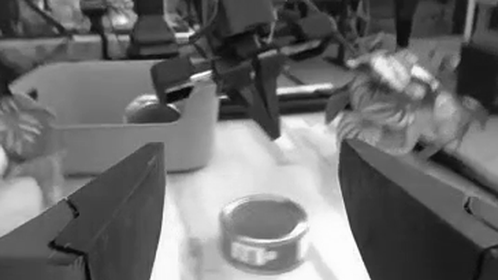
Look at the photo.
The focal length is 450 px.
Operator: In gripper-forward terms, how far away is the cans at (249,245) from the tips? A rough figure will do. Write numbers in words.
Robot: twenty-two centimetres
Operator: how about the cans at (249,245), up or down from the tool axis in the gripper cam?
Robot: down
